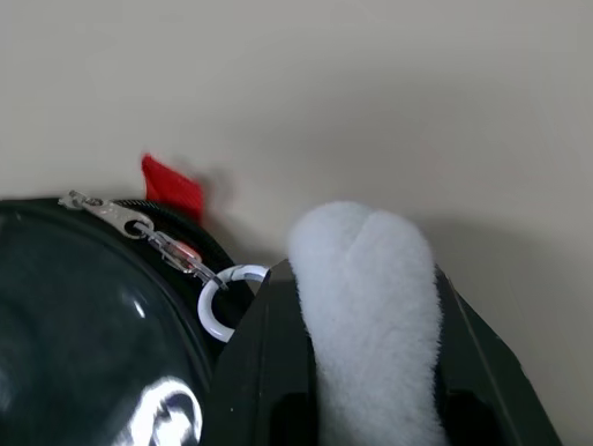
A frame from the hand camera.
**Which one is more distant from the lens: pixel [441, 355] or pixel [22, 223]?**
Pixel [22, 223] is the more distant one.

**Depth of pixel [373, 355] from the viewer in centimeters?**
The depth is 6.1 centimetres.

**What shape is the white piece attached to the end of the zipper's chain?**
A ring

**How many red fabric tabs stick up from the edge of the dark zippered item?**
One

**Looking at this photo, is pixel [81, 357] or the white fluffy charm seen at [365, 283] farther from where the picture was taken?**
That would be pixel [81, 357].

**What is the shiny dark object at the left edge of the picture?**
A zippered pouch or bag

